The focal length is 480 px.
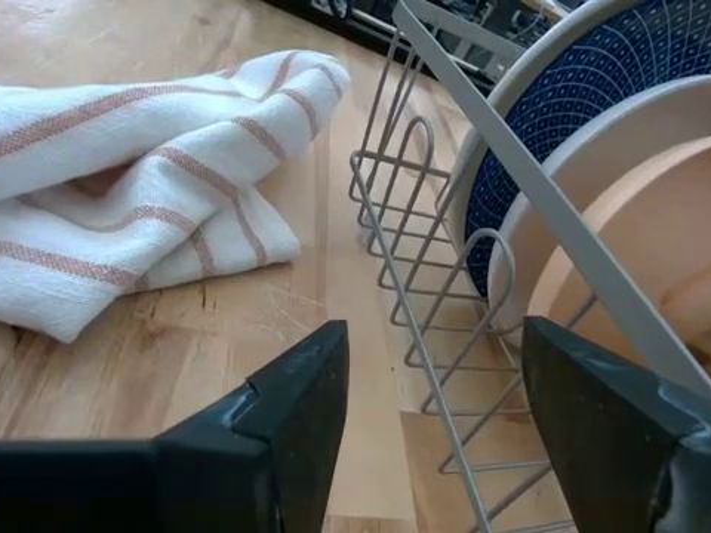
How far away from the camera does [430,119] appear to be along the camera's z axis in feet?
1.779

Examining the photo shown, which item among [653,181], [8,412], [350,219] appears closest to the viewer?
[8,412]

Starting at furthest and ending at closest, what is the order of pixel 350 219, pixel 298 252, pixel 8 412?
1. pixel 350 219
2. pixel 298 252
3. pixel 8 412

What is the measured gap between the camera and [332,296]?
28.1 centimetres

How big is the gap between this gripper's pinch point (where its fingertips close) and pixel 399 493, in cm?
13.4

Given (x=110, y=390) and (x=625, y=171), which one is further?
(x=625, y=171)

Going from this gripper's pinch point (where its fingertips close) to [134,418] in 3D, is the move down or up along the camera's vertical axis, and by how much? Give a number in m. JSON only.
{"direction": "down", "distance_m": 0.040}

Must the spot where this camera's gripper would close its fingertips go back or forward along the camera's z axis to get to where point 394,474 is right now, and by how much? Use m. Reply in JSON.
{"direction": "forward", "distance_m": 0.110}

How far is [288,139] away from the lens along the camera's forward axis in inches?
10.54

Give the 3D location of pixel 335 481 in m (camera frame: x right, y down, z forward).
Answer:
(-0.008, 0.092, 0.205)

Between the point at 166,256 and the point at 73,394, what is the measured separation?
71mm

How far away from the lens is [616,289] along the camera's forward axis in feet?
0.411

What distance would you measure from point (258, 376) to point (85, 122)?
177mm

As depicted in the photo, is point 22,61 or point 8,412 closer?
point 8,412

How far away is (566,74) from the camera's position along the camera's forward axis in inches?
8.95

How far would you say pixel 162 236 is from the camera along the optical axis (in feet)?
0.671

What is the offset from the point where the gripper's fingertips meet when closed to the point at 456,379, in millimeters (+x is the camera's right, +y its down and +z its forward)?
(42, 48, 169)

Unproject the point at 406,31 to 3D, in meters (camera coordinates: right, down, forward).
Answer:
(0.027, -0.123, 0.250)

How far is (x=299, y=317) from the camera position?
26.0 cm

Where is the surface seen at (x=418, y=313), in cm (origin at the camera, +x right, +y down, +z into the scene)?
(4.0, 3.0, 30.3)

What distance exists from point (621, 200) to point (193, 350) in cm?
19.8

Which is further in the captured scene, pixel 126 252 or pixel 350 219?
pixel 350 219

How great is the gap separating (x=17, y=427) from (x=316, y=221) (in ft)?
0.644

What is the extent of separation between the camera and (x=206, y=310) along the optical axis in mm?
238

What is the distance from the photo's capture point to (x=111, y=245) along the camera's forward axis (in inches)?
7.55

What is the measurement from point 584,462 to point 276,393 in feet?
0.167

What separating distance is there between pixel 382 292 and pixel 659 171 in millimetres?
165
